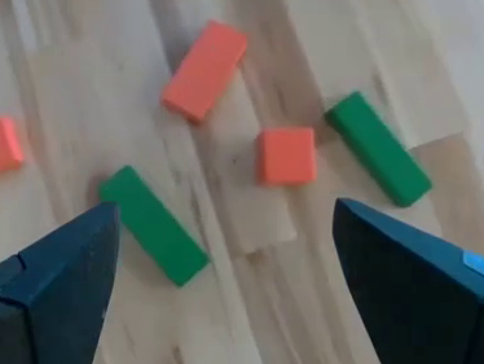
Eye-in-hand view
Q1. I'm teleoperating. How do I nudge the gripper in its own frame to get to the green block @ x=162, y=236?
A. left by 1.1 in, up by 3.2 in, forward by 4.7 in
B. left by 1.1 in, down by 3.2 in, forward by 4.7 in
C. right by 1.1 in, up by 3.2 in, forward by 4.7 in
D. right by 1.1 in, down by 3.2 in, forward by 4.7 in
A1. B. left by 1.1 in, down by 3.2 in, forward by 4.7 in

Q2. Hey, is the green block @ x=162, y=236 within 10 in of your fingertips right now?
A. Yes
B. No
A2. A. Yes

